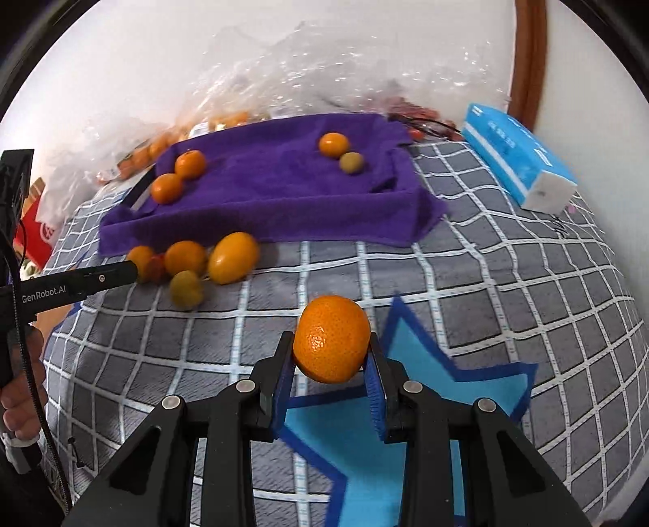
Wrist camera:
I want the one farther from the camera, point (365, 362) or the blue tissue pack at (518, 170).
My answer is the blue tissue pack at (518, 170).
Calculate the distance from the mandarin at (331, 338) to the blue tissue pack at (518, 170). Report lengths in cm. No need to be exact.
approx 25 cm
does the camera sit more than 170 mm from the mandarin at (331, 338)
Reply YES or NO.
NO.
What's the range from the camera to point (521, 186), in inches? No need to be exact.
It's roughly 7 in from the lens.
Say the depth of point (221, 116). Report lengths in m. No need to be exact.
Estimated at 0.35 m.
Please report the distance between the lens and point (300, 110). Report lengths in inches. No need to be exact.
Approximately 12 in.
